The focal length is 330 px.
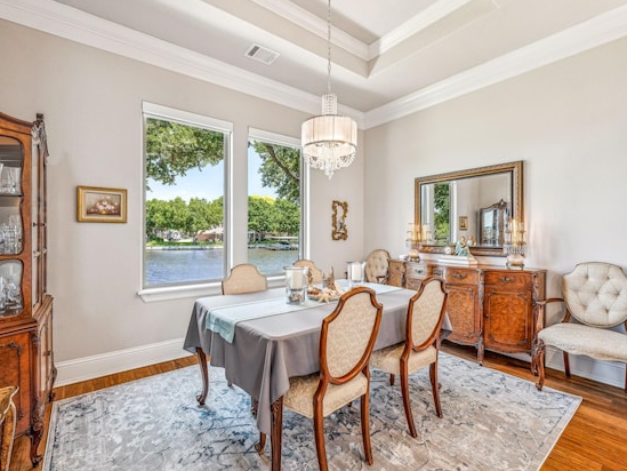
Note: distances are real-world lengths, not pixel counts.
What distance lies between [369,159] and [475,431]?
154 inches

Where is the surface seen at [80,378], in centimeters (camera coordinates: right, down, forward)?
(-206, 127, 289)

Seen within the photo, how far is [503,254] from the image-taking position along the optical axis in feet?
11.6

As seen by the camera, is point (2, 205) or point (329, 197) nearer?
point (2, 205)

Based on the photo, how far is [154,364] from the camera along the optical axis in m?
3.29

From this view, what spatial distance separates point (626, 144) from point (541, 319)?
5.53 feet

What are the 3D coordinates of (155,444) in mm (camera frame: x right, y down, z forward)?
(-986, 1307, 2041)

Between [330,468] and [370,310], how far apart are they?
0.90m

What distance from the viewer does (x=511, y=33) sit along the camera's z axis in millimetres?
3079

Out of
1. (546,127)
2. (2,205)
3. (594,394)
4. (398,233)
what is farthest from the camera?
(398,233)

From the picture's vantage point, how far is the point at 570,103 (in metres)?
3.12

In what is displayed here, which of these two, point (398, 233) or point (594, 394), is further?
point (398, 233)

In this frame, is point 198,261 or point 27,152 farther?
point 198,261

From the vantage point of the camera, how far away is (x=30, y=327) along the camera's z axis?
1906 millimetres

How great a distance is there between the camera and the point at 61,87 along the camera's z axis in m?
2.82

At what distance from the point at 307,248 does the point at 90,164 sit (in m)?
2.66

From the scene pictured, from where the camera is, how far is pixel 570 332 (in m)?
2.66

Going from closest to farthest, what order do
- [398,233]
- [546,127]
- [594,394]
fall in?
[594,394]
[546,127]
[398,233]

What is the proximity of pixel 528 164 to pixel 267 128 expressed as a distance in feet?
9.83

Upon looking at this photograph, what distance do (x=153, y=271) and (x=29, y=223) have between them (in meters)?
1.52

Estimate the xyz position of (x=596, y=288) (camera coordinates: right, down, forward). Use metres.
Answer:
(2.49, 0.47, 2.83)

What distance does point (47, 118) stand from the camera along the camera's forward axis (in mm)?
2761

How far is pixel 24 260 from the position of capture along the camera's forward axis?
6.45 feet
